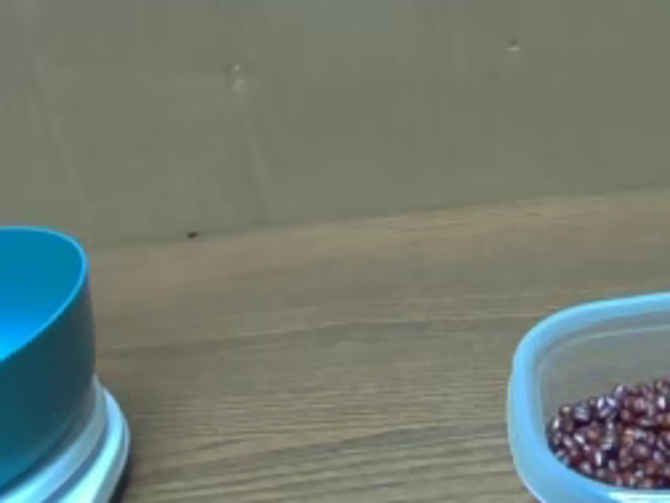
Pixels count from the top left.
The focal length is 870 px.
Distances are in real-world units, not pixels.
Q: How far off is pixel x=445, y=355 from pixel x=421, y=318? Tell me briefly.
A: Looks like 4.3 cm.
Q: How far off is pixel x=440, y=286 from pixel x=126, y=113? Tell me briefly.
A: Looks like 26.8 cm.
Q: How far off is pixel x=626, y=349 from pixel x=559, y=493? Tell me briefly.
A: Looks like 9.7 cm.
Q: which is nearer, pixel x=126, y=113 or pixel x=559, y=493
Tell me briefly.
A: Should be pixel x=559, y=493.
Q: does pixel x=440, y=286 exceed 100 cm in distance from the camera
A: no
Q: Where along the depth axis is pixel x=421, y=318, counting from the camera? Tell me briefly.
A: Estimated at 49.6 cm.
